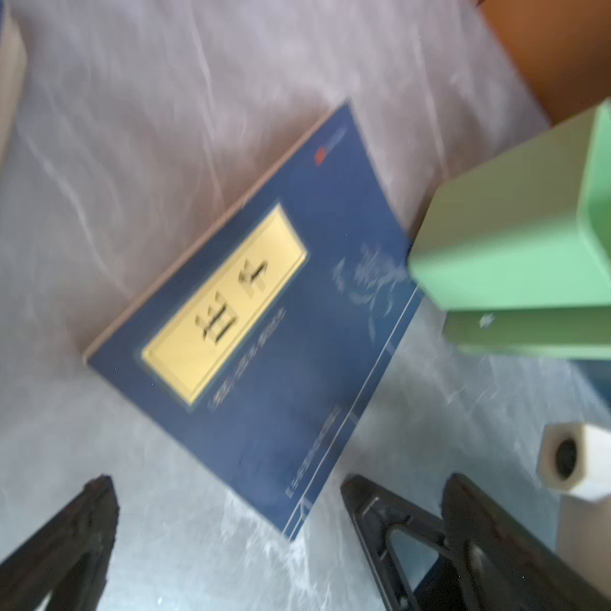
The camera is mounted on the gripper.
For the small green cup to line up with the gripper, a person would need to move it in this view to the left.
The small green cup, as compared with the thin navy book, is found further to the right in the image.
